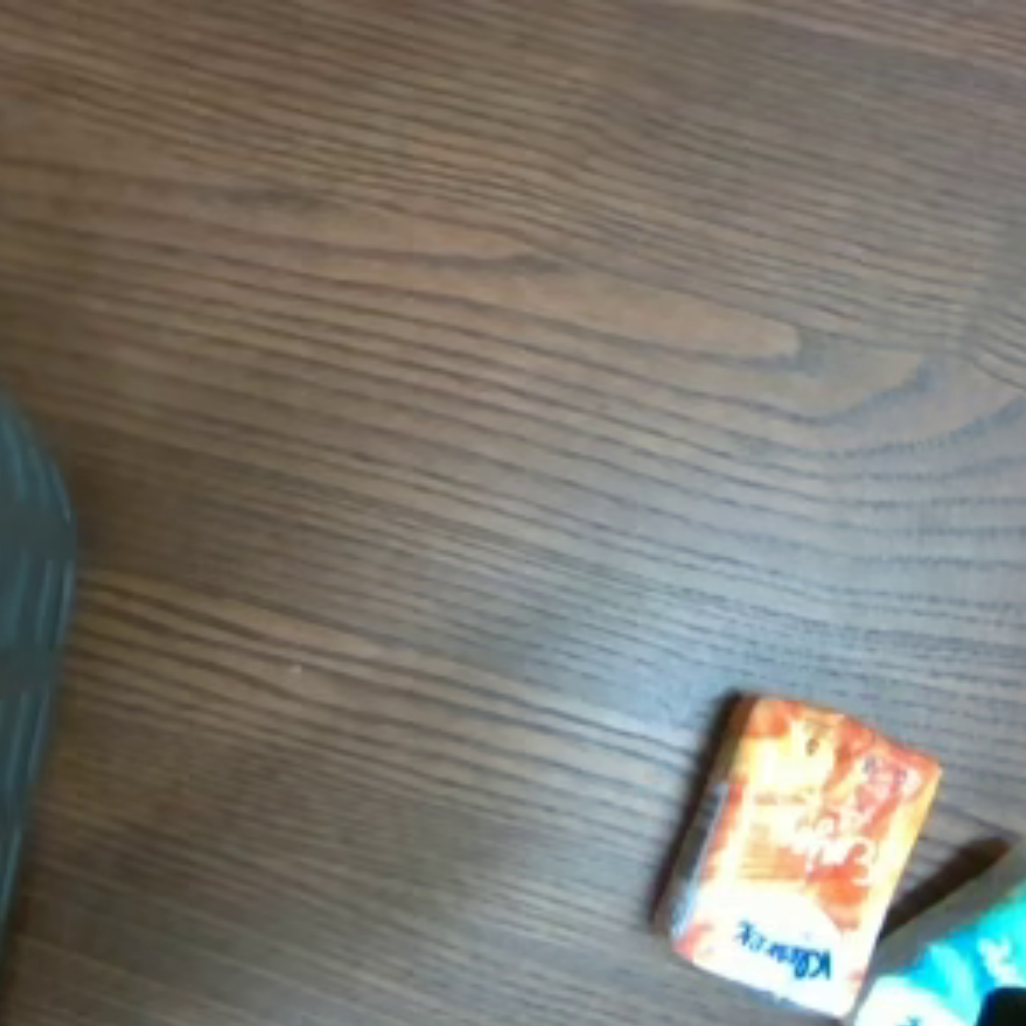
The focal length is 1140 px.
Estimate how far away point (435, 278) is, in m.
0.336
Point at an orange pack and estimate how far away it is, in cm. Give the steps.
Pixel: (821, 789)
Opposite edges: (745, 982), (846, 720)
Size in pixels = sqrt((846 - 745)^2 + (982 - 720)^2) = 281 px
True size ≈ 7.5 cm
Depth = focal length * true size / size in pixels = 1140 * 7.5 / 281 = 30.4 cm
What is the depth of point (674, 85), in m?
0.336
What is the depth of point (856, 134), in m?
0.334
